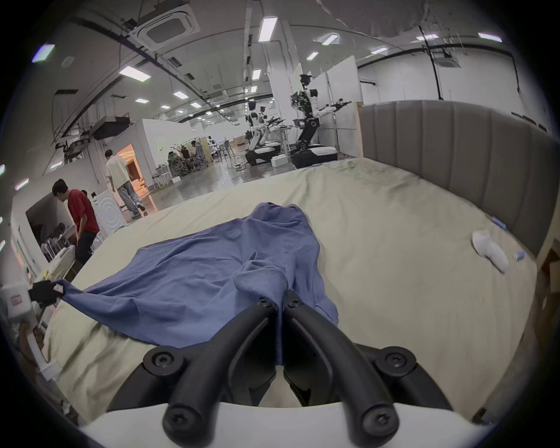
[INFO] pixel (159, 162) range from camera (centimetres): 555.1
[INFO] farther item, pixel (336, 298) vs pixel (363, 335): pixel (336, 298)
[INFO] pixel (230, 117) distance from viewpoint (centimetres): 631.5
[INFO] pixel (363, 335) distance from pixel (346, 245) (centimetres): 19.4
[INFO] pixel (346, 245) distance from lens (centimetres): 33.5
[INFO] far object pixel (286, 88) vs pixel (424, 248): pixel (286, 88)
